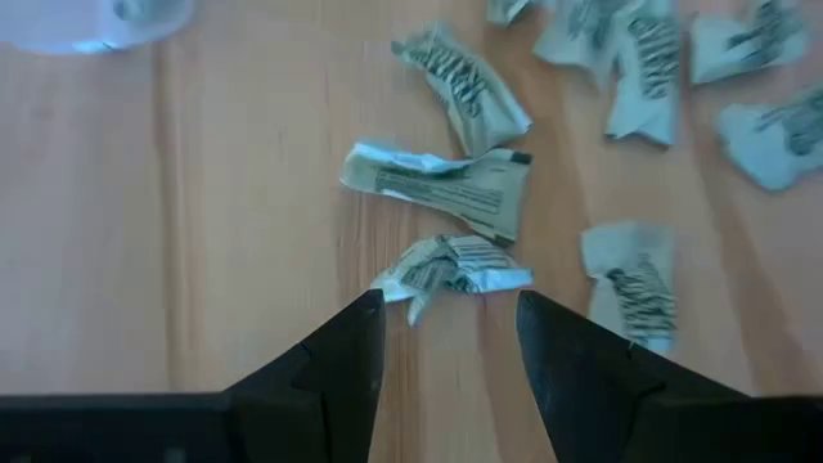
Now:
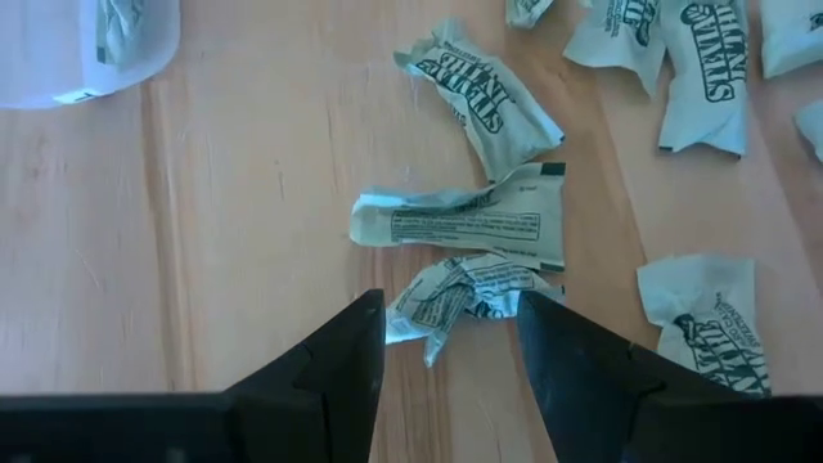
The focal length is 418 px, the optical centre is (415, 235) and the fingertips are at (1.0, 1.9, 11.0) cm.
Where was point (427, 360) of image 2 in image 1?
[410, 318]
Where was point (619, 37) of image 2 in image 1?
[577, 41]
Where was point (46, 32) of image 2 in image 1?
out of view
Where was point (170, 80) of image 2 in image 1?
[182, 41]
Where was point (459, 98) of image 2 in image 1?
[445, 85]
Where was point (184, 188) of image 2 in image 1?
[190, 138]
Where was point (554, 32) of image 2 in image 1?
[526, 32]
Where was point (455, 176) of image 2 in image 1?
[435, 143]
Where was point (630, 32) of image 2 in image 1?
[587, 38]
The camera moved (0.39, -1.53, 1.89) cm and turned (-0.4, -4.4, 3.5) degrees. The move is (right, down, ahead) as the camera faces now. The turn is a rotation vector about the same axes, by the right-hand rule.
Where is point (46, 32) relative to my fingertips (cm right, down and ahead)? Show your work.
In image 1: out of view, so can't triangulate
Depth ≈ 13.6 cm
Right of the camera = (x - centre x) · depth / focal length = (46 - 415) · 13.6 / 418 = -12.0 cm
Down from the camera = (y - centre y) · depth / focal length = (32 - 235) · 13.6 / 418 = -6.6 cm
From the fingertips = (right, down, depth) - fingertips = (-12.0, -6.6, 13.6) - (1.0, 1.9, 11.0) = (-13.0, -8.5, 2.6) cm
Would closing now pinch that exact spot? no
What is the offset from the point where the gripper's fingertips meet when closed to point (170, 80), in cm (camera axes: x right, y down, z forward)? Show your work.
In image 1: (182, 41)
Lens distortion: small
With the camera's turn undone = (182, 41) rotated by (0.4, 4.4, -3.5) degrees = (211, 58)
Shift in x = 211 - 170 = 41 px
Pixels from centre = 211 - 415 = -204 px
Depth = (focal length · move right - pixels from centre · move ahead) / shift = (418 · 0.39 - (-204) · 1.89) / 41 = (163.02 - (-385.56)) / 41 = 548.58 / 41 = 13.4 cm
Right of the camera = (x - centre x) · depth / focal length = (170 - 415) · 13.4 / 418 = -7.9 cm
Down from the camera = (y - centre y) · depth / focal length = (80 - 235) · 13.4 / 418 = -5.0 cm
From the fingertips = (right, down, depth) - fingertips = (-7.9, -5.0, 13.4) - (1.0, 1.9, 11.0) = (-8.9, -6.9, 2.4) cm
Would closing now pinch that exact spot? no
